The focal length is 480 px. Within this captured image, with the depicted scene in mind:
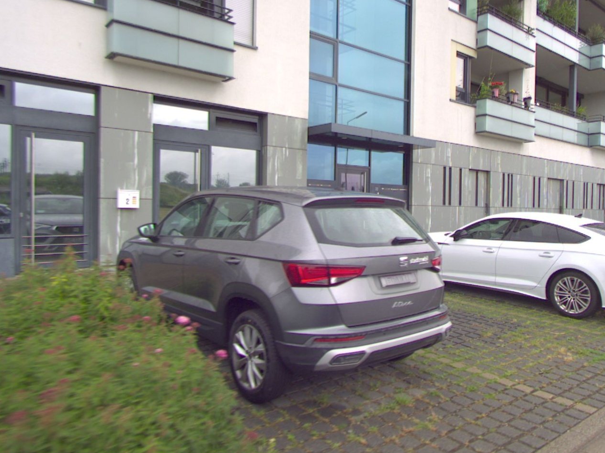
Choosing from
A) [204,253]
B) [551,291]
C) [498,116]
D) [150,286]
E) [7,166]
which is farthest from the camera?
[498,116]

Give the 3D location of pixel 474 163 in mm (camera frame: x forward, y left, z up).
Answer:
(15819, -5882, 2083)

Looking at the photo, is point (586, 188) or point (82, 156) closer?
point (82, 156)

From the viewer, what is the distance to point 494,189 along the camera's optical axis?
1662 cm

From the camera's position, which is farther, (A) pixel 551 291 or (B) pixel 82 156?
(B) pixel 82 156

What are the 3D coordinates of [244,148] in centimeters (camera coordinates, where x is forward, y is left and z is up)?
(1091, 131, 171)

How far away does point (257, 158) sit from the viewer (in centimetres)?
1123

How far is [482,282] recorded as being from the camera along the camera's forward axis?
24.8ft

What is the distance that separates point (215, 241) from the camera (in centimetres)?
423

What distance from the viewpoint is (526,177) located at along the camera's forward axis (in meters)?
18.0

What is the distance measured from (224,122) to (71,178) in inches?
131

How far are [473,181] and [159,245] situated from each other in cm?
1341

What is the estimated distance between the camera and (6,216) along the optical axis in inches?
328

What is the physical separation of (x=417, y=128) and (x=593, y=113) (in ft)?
58.5

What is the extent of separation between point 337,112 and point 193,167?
4278mm

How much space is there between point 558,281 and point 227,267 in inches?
198

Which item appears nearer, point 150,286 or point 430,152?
point 150,286

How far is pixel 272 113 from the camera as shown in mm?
11014

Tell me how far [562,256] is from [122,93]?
7.98 m

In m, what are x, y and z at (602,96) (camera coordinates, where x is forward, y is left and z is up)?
(25.27, -16.84, 7.03)

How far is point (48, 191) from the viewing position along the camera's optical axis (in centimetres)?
866

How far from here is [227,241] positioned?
4065mm

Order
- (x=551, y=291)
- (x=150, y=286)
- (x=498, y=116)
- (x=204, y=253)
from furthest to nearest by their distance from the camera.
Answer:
(x=498, y=116) → (x=551, y=291) → (x=150, y=286) → (x=204, y=253)
